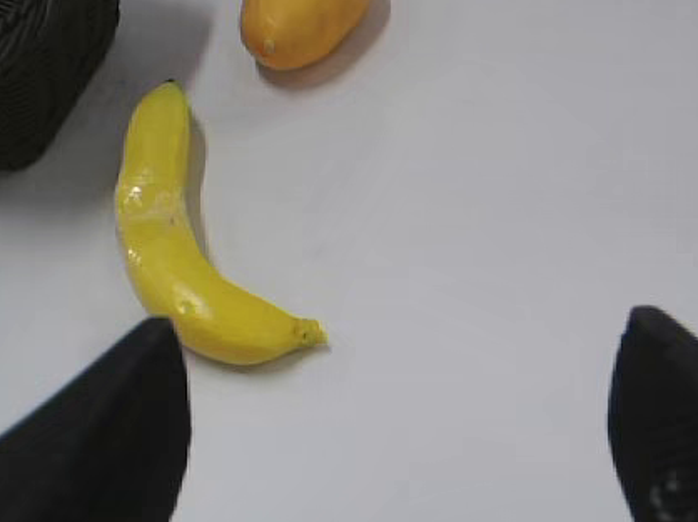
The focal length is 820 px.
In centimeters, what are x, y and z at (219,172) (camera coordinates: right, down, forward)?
(-7.2, -5.0, 46.1)

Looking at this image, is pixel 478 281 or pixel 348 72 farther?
pixel 348 72

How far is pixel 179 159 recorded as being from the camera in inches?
17.12

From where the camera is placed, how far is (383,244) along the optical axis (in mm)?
422

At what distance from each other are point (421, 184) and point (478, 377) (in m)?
0.120

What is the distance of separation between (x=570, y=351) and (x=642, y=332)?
10.85 inches

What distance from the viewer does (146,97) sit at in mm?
466

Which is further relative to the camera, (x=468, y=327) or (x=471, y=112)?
(x=471, y=112)

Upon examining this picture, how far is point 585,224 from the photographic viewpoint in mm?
418

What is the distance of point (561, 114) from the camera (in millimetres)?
466

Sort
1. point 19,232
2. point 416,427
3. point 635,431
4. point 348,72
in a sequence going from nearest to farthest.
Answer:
point 635,431, point 416,427, point 19,232, point 348,72

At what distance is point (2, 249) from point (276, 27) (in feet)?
0.619

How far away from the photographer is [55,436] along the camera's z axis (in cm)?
8.8

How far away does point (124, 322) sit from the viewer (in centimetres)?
42.0

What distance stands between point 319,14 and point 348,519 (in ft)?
0.934

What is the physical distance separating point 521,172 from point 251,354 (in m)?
0.179

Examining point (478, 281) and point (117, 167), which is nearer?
point (478, 281)

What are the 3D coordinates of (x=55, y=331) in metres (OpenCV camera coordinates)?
(-0.139, 0.033, 0.409)

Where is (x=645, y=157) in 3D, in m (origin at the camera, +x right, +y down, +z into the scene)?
(0.164, -0.057, 0.441)

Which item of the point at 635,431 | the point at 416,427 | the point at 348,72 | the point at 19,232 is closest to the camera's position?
the point at 635,431

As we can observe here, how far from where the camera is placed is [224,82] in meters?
0.507

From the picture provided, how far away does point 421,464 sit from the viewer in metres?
0.356

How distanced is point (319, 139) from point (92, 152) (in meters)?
0.129
